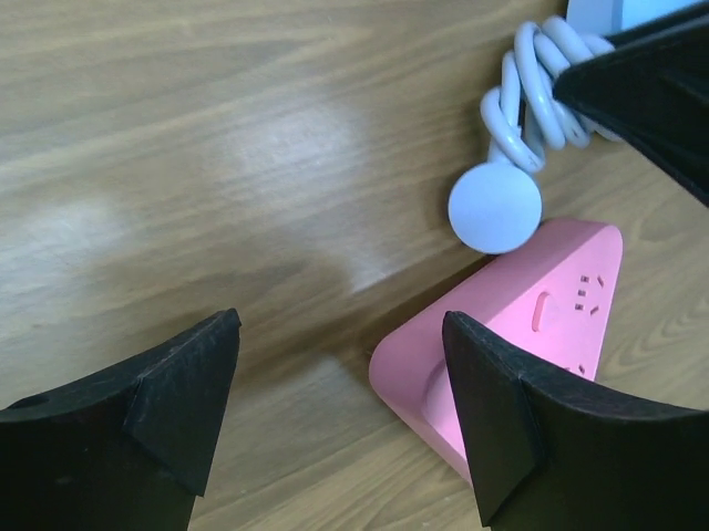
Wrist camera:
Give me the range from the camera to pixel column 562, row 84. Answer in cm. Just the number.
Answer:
16.0
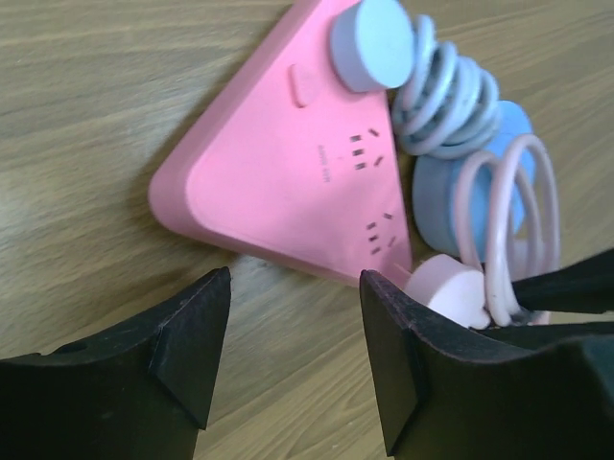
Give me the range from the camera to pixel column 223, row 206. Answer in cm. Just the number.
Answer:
13.0
